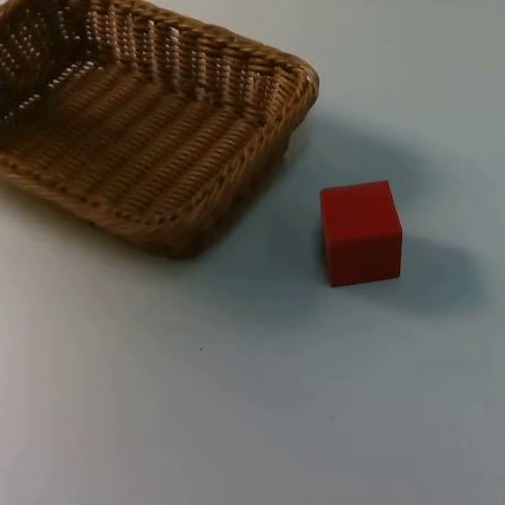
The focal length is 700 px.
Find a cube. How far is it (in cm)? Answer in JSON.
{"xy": [361, 233], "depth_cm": 45.9}
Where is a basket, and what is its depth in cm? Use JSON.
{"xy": [135, 112], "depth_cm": 61.7}
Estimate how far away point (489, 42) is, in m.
0.69
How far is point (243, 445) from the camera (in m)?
0.41
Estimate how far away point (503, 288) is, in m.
0.49
